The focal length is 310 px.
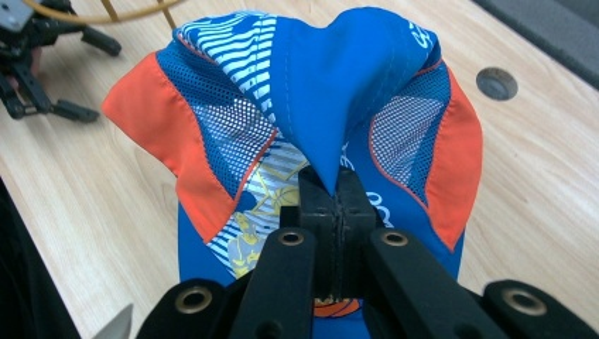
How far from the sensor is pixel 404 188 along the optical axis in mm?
137

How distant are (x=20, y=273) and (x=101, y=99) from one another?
0.207m

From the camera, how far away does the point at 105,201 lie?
0.315 meters

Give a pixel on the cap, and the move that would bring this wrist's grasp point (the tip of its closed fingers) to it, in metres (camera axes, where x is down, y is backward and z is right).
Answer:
(318,115), offset (-0.026, 0.013, -0.002)

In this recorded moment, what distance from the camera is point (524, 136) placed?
1.138ft

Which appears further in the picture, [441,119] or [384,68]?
[441,119]

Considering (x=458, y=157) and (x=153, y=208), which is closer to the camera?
(x=458, y=157)

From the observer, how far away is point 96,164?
1.081 ft

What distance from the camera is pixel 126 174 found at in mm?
326

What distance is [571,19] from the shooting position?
120.2 centimetres

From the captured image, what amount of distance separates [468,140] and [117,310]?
1.028ft

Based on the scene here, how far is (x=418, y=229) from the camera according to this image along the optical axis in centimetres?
13.4

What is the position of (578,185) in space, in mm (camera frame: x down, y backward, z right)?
(17, -326, 300)

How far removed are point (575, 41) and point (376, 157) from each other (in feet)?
4.999

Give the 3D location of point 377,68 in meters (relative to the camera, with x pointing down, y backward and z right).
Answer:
(-0.036, -0.107, 0.028)

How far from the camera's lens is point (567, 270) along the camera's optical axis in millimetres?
294

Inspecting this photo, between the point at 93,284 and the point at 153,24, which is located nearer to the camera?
the point at 93,284

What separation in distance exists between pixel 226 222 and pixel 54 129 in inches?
12.85
